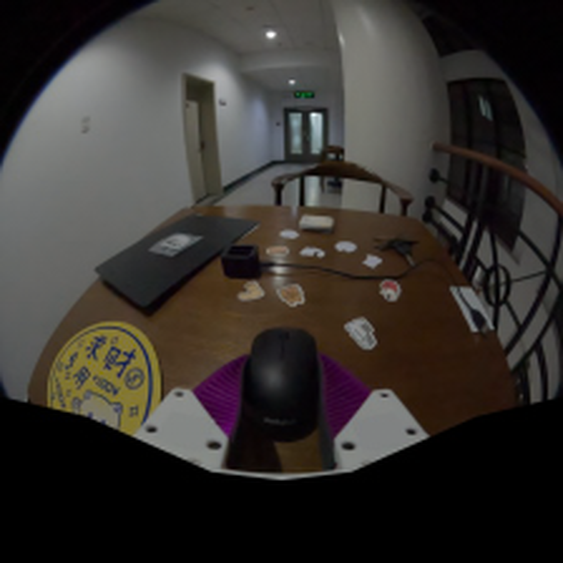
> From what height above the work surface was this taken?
It's 18.4 cm up.
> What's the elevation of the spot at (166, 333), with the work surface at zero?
It's 0.0 cm up.
